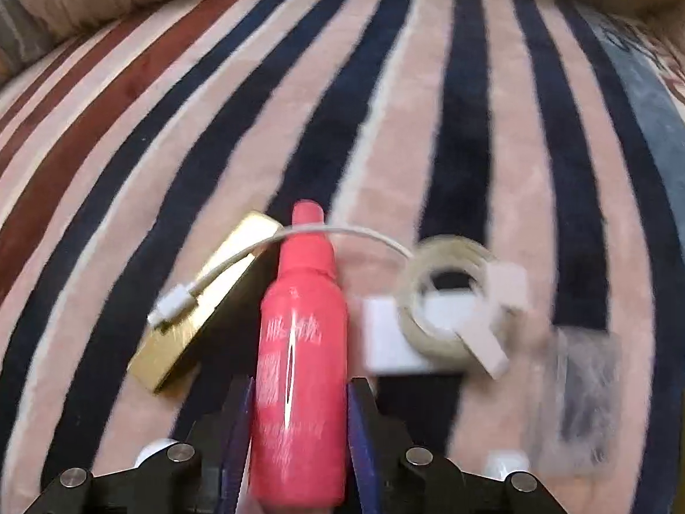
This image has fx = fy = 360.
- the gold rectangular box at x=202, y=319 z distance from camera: 5.4 in.
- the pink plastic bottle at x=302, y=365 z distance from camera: 4.4 in.
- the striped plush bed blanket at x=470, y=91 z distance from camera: 7.0 in.
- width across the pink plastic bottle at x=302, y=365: 1.2 in.
